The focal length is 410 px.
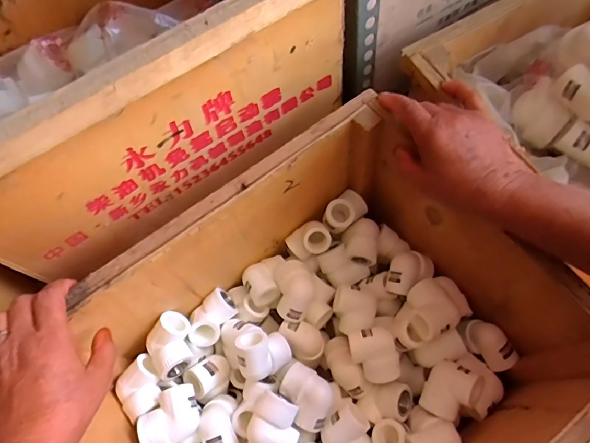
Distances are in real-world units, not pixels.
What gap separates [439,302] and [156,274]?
0.295 metres

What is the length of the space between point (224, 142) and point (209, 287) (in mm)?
184

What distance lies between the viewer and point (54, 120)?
0.287 metres

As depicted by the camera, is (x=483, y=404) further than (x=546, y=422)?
Yes

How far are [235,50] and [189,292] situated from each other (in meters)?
0.269

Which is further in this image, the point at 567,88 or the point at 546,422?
the point at 567,88

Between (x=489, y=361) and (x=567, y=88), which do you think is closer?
(x=567, y=88)

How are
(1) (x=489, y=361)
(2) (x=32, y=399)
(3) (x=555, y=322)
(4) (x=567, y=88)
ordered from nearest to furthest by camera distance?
(2) (x=32, y=399) → (3) (x=555, y=322) → (4) (x=567, y=88) → (1) (x=489, y=361)

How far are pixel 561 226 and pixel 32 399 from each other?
40.0 centimetres

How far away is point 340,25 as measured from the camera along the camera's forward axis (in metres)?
0.402

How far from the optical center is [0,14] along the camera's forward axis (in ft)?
1.607

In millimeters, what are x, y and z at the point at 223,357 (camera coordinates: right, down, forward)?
(-87, 166, 495)

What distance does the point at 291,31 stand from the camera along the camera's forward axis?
37.0 centimetres

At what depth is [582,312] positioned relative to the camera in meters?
0.316

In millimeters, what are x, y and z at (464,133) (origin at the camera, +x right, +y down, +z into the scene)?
(144, -74, 339)

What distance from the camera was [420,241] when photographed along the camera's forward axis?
502 mm

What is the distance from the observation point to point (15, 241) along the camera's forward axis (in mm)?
362

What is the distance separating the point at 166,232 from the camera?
0.374 m

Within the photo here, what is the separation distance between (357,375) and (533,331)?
19.2cm

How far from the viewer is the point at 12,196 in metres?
0.327

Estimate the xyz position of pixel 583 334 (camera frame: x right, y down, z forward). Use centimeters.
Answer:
(24.0, 9.4, 32.2)

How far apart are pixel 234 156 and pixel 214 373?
249 mm

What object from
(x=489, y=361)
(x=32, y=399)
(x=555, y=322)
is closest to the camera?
(x=32, y=399)
